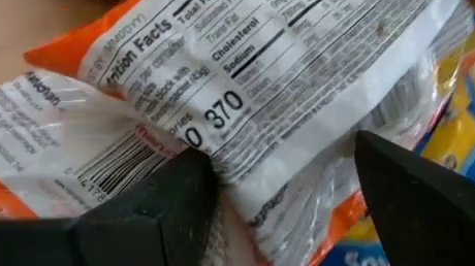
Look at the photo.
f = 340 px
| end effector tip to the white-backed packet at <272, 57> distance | 0.03 metres |
